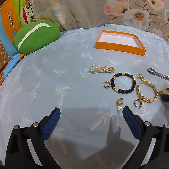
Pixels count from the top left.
**Question:** Could you figure out which of pixel <62, 104> and pixel <86, 123> is farther away?
**Answer:** That's pixel <62, 104>.

**Question:** How far away does the pearl drop earring at <119, 104> sit from the point where this was shot?
**Answer:** 0.136 m, roughly.

**Question:** Please identify which of pixel <104, 150> and pixel <140, 40> is nearest the camera.
**Answer:** The nearer one is pixel <104, 150>.

**Question:** ok so pixel <106, 18> and pixel <47, 131>, which one is further away from the camera in this shot
**Answer:** Pixel <106, 18> is further.

